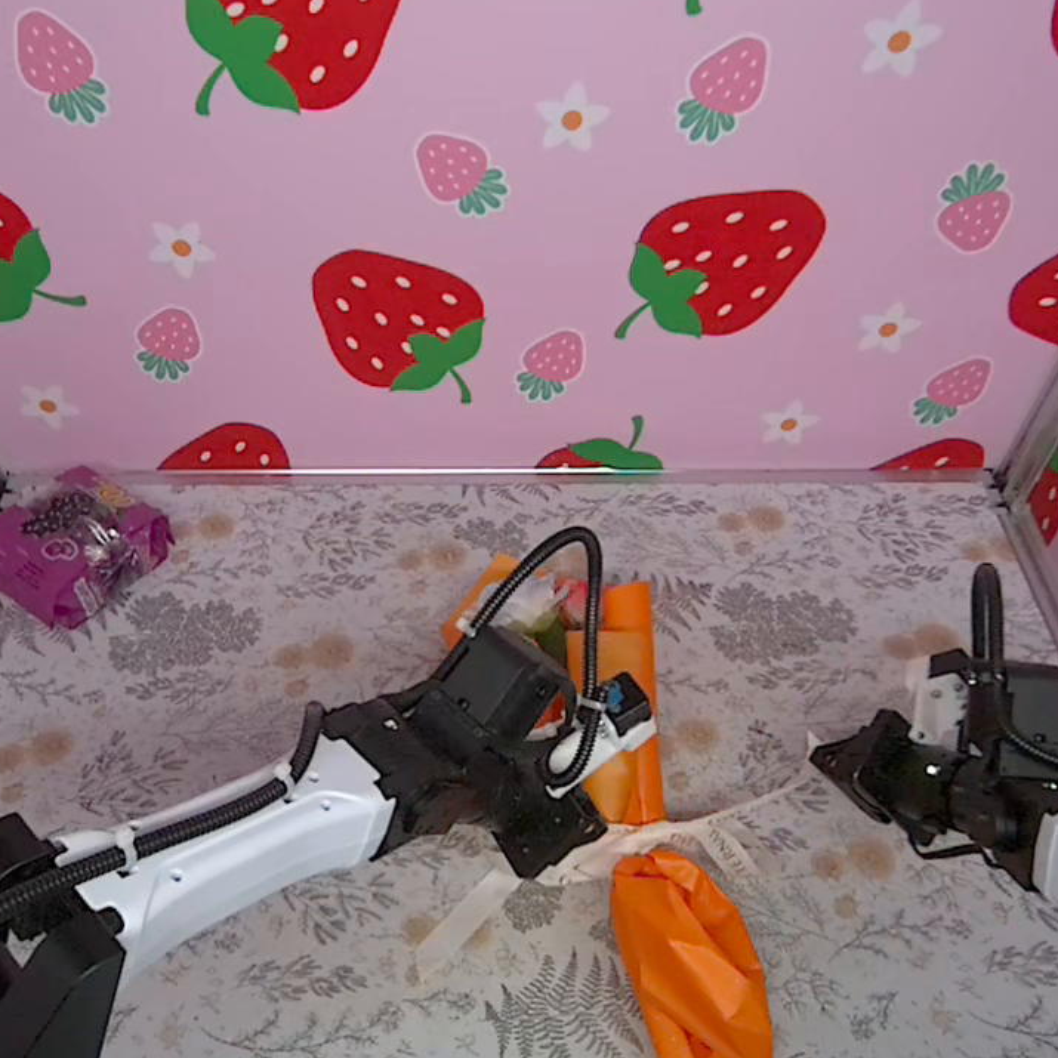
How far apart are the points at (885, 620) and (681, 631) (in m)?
0.215
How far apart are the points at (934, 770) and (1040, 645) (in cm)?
41.1
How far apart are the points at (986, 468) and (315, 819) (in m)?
1.048
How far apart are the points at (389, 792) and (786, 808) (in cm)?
53.1
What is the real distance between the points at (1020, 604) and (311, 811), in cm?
88.7
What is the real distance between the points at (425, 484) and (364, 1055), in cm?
62.4
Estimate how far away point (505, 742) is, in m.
0.680
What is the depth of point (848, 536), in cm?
119.8
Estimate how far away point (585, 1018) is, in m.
0.862
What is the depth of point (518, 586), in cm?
67.1
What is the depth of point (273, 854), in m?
0.542
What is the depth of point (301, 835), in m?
0.548
